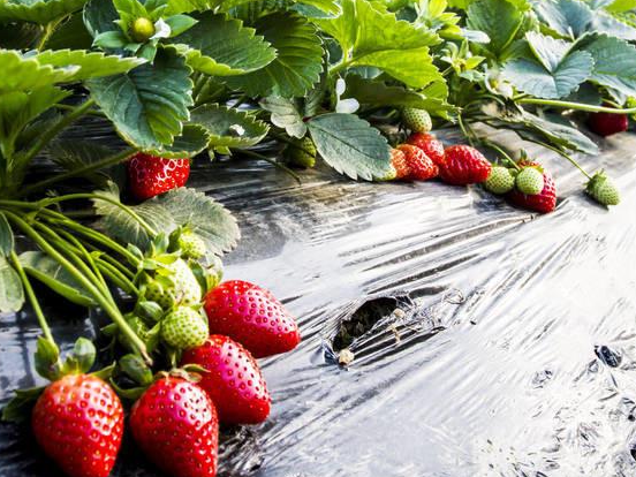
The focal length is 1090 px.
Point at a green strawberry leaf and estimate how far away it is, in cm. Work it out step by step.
Location: (168, 218)
Edge pixels: (95, 210), (236, 226)
Apparent size = sqrt((236 - 95)**2 + (226 - 210)**2) = 142 px
Actual size ~ 7.5 cm
Depth = focal length * actual size / apparent size = 1090 * 7.5 / 142 = 57.6 cm
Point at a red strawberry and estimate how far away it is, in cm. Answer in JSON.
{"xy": [179, 430], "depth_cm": 45.4}
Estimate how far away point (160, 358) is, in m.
0.487
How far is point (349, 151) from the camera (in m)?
0.695
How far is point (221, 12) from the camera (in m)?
0.570
